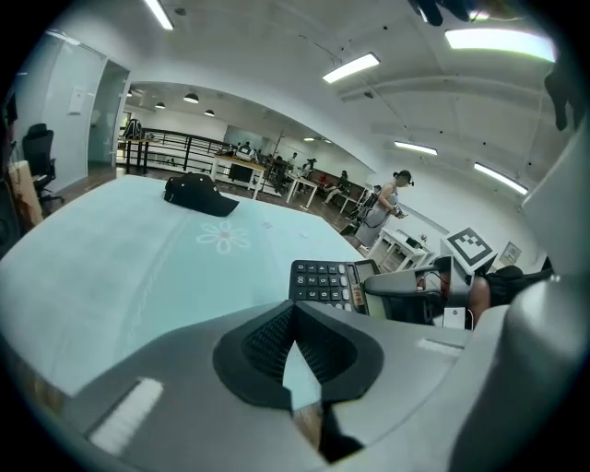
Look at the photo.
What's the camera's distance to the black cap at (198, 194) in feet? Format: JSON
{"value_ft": 1.3}
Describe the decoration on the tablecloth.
The pale tablecloth has a simple flower outline with looped petals on it.
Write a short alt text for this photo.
A fisheye view from a gripper shows a covered table with a cap and a calculator in a large, bright workspace.
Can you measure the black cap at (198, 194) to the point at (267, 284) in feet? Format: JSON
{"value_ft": 1.3}
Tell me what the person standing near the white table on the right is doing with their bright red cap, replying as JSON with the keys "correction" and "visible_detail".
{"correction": "The headwear of the standing person is dark, not bright red.", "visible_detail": "The person is standing and looking down toward their hands."}
